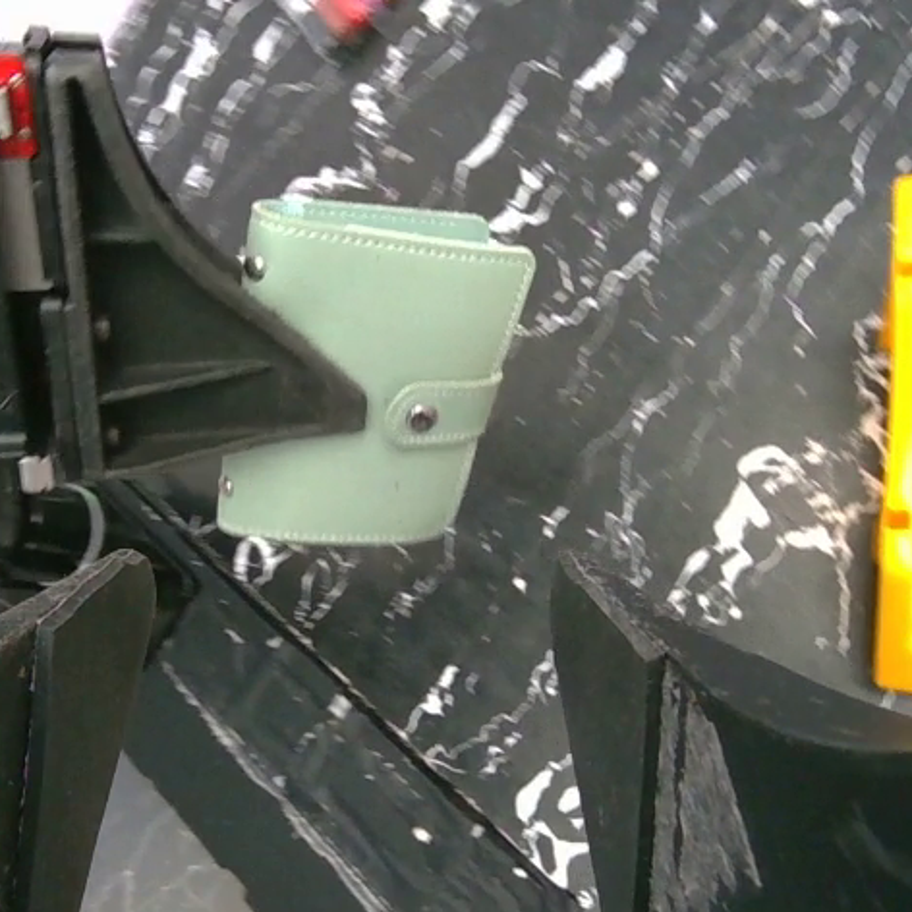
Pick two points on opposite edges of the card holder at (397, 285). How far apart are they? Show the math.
Actual span ≈ 10.4 cm
Edge pixels: (357, 544), (396, 208)
Span in the image = √((396 - 357)² + (544 - 208)²) = 338 px
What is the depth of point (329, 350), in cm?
23.6
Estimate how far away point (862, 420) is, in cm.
35.6
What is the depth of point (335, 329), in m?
0.233
